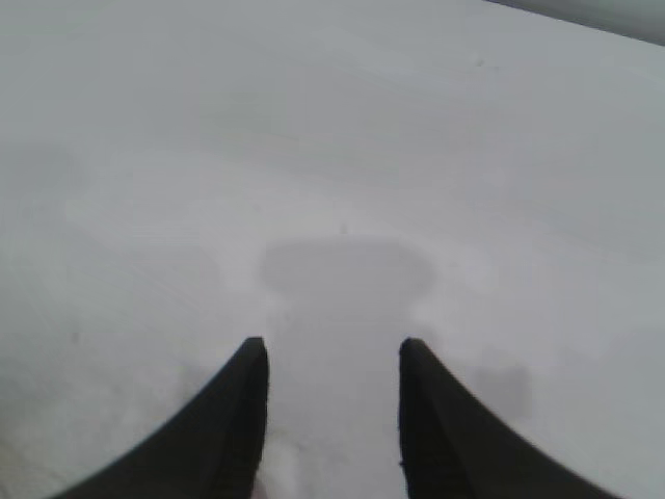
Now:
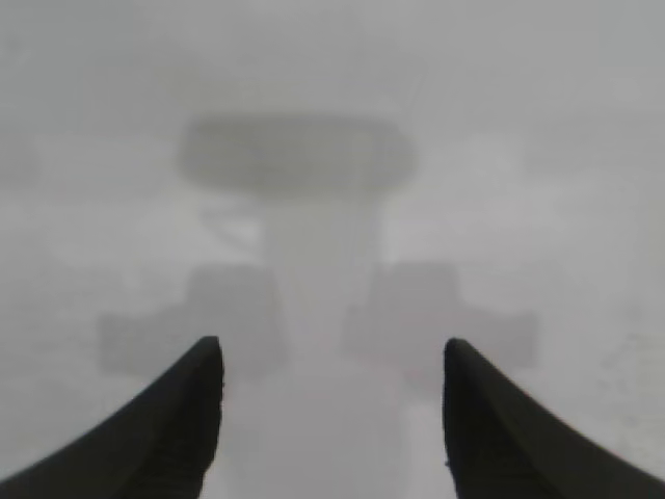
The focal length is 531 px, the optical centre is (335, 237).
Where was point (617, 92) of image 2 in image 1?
out of view
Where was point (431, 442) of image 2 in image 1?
out of view
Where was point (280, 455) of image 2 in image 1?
out of view
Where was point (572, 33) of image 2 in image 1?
out of view
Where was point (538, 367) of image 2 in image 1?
out of view
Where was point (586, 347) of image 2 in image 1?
out of view
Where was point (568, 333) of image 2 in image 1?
out of view
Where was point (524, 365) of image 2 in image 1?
out of view
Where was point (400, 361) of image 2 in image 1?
out of view
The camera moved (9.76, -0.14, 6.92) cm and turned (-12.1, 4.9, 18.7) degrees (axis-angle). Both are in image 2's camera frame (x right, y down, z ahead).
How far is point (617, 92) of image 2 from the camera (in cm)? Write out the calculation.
Same point in image 1: out of view, so can't triangulate
Estimated depth: about 16.9 cm
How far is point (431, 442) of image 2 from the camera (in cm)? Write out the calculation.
Same point in image 1: out of view, so can't triangulate
Estimated depth: about 18.2 cm
